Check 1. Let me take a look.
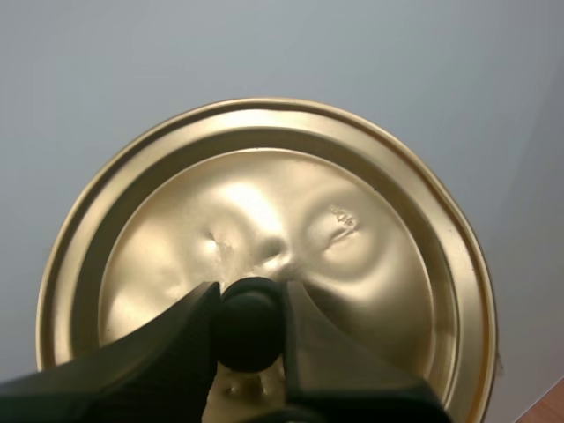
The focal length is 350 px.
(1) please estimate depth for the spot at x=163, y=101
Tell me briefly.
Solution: Approximately 31.7 centimetres.
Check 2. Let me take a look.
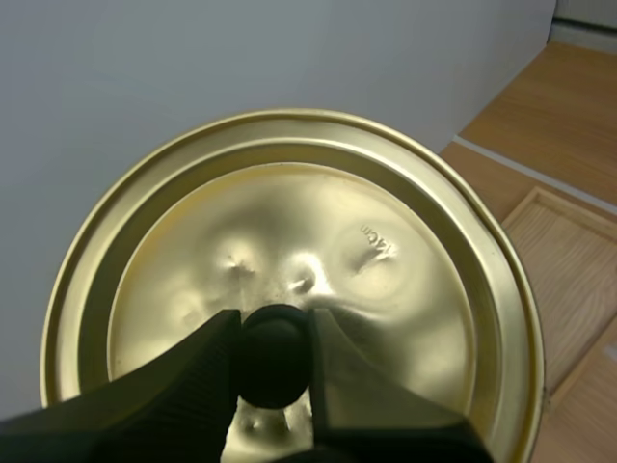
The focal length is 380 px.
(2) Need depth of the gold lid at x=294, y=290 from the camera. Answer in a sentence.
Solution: The gold lid at x=294, y=290 sits about 15.0 centimetres away.
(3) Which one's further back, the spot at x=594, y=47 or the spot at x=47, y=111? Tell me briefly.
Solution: Looks like the spot at x=594, y=47.
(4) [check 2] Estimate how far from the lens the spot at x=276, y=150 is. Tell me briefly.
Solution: Roughly 15.4 centimetres from the viewpoint.
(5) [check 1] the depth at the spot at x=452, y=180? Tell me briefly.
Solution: Looks like 36.7 centimetres.
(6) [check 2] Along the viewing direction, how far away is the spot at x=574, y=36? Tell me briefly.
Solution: About 73.3 centimetres.
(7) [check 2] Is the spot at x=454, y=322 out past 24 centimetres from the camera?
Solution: nope
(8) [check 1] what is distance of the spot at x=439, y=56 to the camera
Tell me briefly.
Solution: Maybe 33.2 centimetres.
